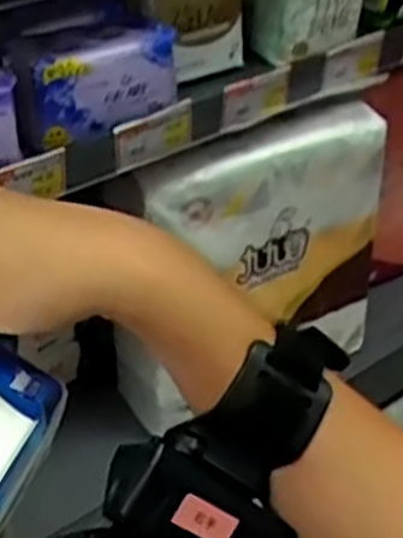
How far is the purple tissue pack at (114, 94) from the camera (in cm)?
65.0
